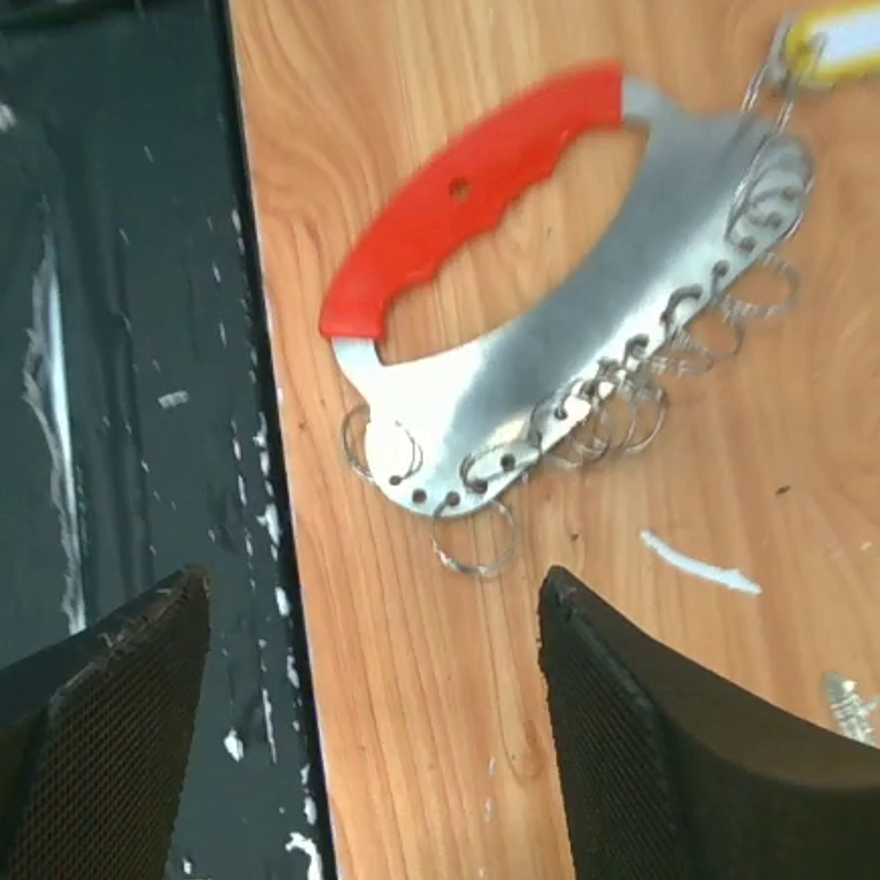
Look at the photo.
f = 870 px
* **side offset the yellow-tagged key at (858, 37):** Right 135 mm.
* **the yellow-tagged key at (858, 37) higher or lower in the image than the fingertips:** Higher.
